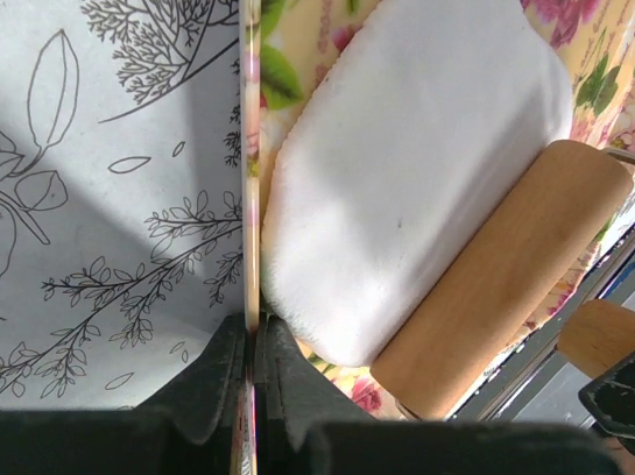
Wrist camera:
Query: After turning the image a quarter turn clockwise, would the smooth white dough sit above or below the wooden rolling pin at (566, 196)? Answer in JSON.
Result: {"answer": "above"}
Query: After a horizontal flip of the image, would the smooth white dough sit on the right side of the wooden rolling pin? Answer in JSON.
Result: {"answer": "yes"}
